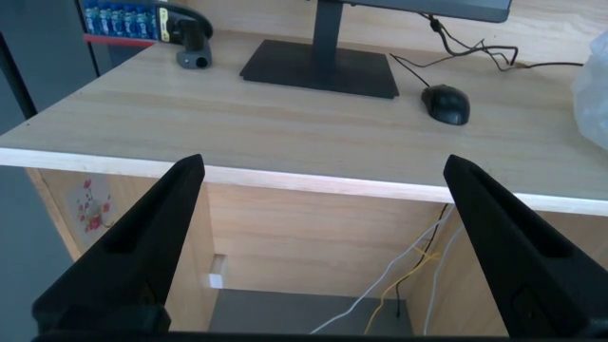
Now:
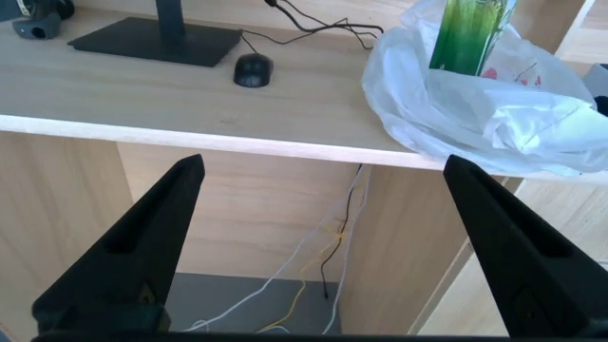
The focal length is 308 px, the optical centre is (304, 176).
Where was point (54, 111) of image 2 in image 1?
[296, 161]
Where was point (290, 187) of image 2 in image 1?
[380, 207]
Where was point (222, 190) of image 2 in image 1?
[308, 210]
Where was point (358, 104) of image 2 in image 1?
[575, 143]
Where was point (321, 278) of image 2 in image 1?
[396, 296]
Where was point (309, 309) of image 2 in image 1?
[385, 328]
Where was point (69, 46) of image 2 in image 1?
[240, 76]
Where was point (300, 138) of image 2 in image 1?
[565, 189]
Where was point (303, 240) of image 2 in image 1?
[382, 259]
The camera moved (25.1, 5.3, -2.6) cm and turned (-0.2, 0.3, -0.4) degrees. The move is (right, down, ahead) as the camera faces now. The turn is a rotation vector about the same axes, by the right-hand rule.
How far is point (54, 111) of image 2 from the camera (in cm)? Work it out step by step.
Same point in image 1: (296, 161)
Lens distortion: small
Corrected for the turn = (296, 161) rotated by (0.2, -0.3, 0.4) degrees = (294, 160)
Shift in x = 294 - 54 = 240 px
Pixels from centre = 294 - 304 = -10 px
Depth = (focal length × move right - pixels from centre × move ahead) / shift = (308 × 25.1 - (-10) × (-2.6)) / 240 = (7730.8 - 26) / 240 = 7704.8 / 240 = 32.1 cm
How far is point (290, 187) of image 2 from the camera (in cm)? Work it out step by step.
Same point in image 1: (380, 207)
Lens distortion: small
Corrected for the turn = (380, 207) rotated by (0.2, -0.3, 0.4) degrees = (378, 206)
Shift in x = 378 - 290 = 88 px
Pixels from centre = 378 - 304 = 74 px
Depth = (focal length × move right - pixels from centre × move ahead) / shift = (308 × 25.1 - 74 × (-2.6)) / 88 = (7730.8 - (-192.4)) / 88 = 7923.2 / 88 = 90.0 cm
